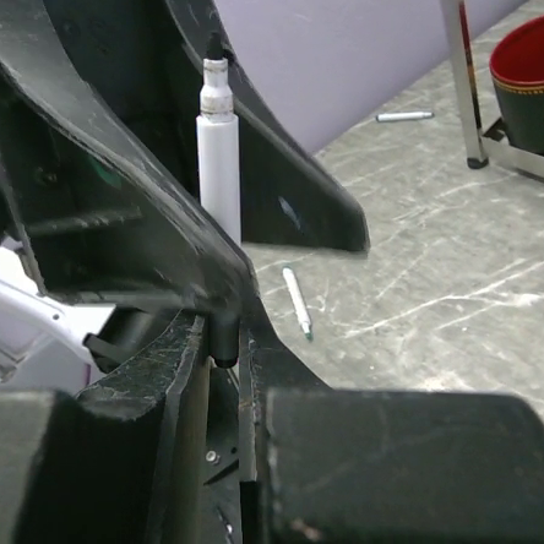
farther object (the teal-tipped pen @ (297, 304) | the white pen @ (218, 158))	the teal-tipped pen
